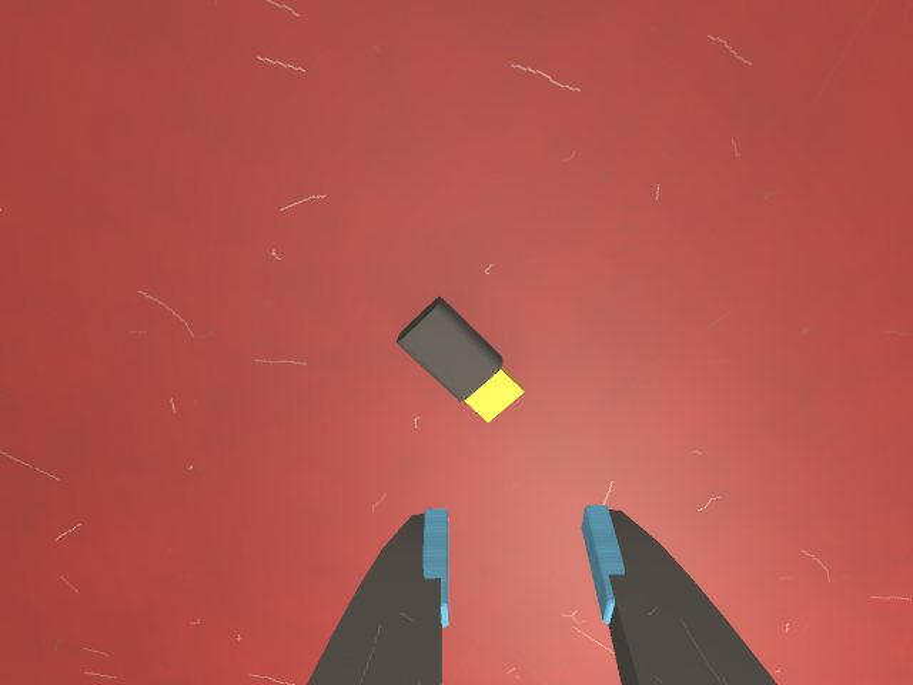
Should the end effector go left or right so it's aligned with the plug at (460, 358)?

left

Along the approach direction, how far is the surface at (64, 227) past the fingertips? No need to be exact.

roughly 12 cm

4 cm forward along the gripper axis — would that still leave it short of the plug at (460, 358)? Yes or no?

yes

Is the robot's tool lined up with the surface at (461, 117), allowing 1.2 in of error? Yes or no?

no

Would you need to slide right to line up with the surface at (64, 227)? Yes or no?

no

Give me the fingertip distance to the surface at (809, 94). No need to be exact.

roughly 19 cm

